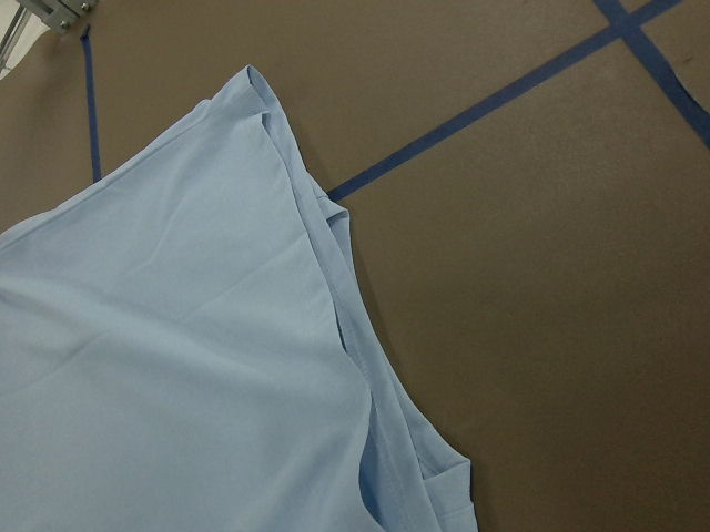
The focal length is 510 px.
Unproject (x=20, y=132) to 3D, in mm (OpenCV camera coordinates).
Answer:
(-365, -144, 556)

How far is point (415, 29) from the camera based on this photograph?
34.1 cm

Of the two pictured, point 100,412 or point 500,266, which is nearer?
point 500,266

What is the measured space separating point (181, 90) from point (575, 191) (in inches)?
13.38

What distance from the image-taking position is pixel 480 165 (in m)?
0.289

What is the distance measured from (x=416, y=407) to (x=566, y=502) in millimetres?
79

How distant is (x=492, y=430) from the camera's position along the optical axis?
244 mm

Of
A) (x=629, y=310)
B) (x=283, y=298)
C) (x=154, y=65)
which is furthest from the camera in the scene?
(x=154, y=65)

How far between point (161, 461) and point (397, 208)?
22.0 cm

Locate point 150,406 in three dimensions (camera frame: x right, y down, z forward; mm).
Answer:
(-139, 96, 346)

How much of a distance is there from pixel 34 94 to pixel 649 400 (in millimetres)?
644

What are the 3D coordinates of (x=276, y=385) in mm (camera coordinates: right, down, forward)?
(-47, 72, 304)

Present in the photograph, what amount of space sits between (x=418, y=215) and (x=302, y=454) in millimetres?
150

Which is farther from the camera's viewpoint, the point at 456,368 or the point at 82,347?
the point at 82,347

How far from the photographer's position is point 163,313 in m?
0.368

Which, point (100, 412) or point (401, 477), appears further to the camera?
point (100, 412)

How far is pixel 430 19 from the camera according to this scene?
33.8 centimetres

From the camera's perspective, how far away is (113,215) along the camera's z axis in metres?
0.432

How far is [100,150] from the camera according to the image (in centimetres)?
47.3

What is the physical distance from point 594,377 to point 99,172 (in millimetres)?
433

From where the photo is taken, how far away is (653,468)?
0.211m

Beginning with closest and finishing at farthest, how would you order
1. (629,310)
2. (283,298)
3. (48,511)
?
(629,310)
(283,298)
(48,511)

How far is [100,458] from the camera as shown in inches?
13.93
